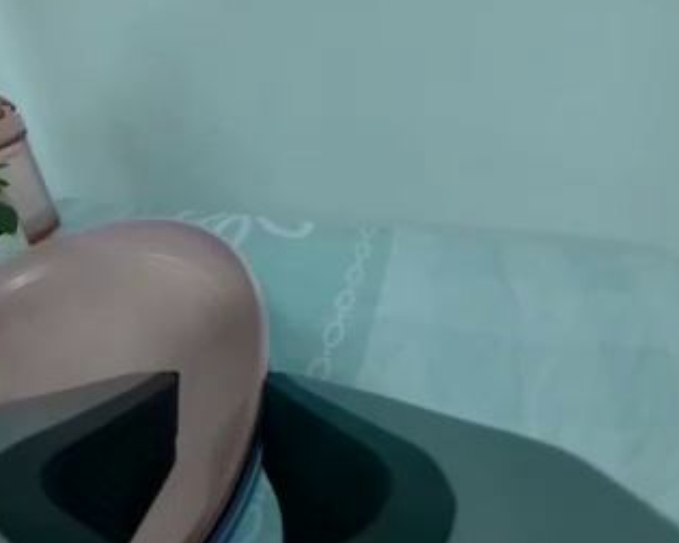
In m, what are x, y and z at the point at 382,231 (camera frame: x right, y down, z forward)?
(0.035, -0.032, 0.272)

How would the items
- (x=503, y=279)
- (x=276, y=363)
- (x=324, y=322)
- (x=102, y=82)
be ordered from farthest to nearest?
(x=102, y=82) → (x=503, y=279) → (x=324, y=322) → (x=276, y=363)

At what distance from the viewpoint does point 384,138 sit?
1.114ft

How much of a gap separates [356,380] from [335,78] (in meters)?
0.287

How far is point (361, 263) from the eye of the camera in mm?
244

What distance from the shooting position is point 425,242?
26.1 centimetres

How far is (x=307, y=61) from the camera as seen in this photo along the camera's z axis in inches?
11.87

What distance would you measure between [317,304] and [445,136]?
0.224 m

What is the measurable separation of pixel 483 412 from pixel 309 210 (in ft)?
1.046

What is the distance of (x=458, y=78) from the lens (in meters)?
0.284

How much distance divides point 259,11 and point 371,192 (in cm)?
24.0

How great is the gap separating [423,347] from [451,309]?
0.116ft

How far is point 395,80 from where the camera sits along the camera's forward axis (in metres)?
0.298

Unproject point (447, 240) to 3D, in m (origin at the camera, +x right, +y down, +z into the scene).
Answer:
(0.084, -0.022, 0.262)

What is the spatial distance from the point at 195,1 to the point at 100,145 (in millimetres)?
349

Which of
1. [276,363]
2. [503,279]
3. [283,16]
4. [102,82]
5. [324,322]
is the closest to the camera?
[276,363]

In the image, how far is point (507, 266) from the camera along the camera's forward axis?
9.38 inches

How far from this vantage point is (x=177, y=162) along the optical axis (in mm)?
432

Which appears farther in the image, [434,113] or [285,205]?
[285,205]

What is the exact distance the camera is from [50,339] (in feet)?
0.432

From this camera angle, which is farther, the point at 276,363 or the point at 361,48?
the point at 361,48

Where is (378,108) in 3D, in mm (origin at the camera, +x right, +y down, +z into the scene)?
(47, -164, 319)

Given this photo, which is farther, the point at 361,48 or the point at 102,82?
the point at 102,82
